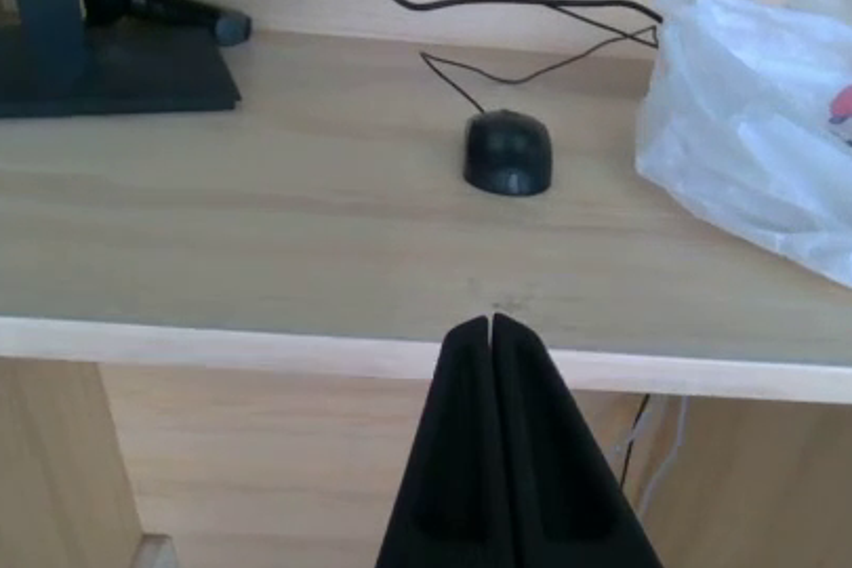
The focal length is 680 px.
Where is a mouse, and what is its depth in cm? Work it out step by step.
Position in the image: (510, 152)
Opposite edges: (464, 150), (553, 155)
Size in pixels = sqrt((553 - 464)^2 + (155 - 150)^2) = 89 px
Actual size ≈ 5.1 cm
Depth = focal length * actual size / size in pixels = 680 * 5.1 / 89 = 39.0 cm
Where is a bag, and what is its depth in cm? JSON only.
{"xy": [846, 104], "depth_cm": 49.2}
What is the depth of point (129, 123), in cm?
42.4
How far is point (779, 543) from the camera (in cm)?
63.7
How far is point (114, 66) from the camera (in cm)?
47.7
